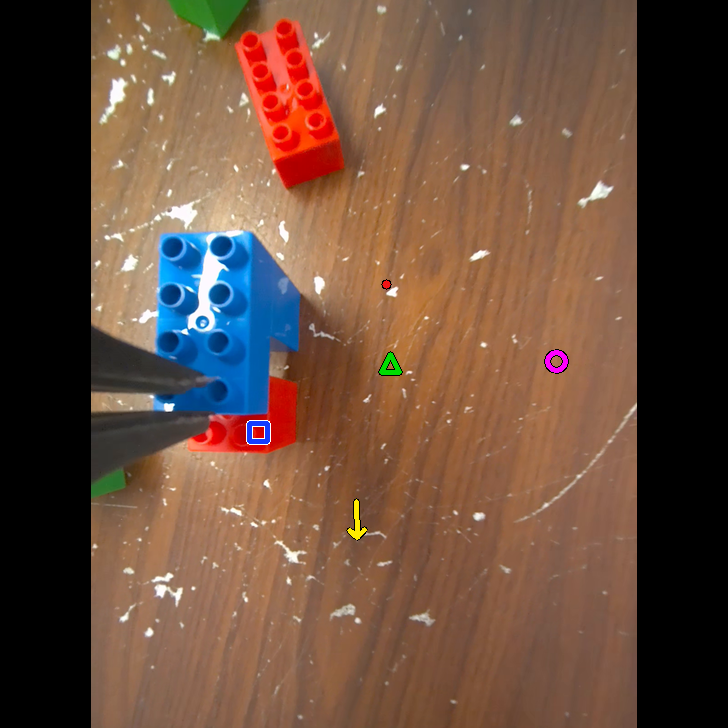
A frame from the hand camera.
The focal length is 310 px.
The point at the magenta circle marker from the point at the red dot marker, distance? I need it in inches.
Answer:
3.4 inches
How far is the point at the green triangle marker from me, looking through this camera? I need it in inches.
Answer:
6.2 inches
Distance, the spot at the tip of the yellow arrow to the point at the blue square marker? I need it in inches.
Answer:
2.9 inches
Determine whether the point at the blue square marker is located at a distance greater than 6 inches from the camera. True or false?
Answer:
False
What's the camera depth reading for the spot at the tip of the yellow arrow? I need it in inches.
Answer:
5.7 inches
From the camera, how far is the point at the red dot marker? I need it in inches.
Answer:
6.4 inches
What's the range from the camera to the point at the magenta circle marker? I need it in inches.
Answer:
6.0 inches
